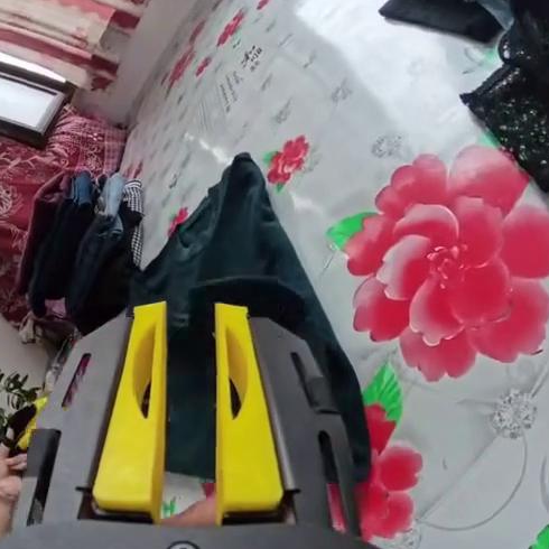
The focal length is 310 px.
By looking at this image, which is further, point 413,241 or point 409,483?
point 413,241

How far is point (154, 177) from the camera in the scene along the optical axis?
1.156 m

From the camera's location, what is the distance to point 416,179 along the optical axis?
380 millimetres

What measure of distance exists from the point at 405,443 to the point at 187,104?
4.232 feet

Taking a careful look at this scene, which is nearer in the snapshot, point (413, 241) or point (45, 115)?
point (413, 241)

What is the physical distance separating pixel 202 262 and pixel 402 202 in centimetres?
38.5

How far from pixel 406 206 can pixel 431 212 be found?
36mm

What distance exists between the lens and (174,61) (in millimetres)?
1623

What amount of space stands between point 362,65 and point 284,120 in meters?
0.196

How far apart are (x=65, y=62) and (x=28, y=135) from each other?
568 millimetres

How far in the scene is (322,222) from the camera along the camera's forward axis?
471 millimetres

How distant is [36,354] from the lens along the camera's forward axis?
147.4 cm

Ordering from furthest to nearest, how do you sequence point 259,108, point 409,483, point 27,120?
1. point 27,120
2. point 259,108
3. point 409,483

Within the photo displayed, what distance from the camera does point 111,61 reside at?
5.345 feet

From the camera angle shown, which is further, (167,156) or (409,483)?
(167,156)

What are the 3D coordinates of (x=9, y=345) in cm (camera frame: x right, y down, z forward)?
(-155.2, 40.0, 136.4)

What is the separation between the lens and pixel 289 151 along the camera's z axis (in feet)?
1.916

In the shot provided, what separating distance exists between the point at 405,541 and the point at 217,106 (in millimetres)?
1070

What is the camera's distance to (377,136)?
444mm

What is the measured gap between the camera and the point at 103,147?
5.699ft

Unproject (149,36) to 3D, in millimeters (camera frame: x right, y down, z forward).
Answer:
(-688, -1638, 1687)

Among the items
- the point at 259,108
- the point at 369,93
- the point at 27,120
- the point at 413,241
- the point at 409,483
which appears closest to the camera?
the point at 409,483

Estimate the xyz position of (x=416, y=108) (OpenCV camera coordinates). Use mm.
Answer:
(212, -230, 406)
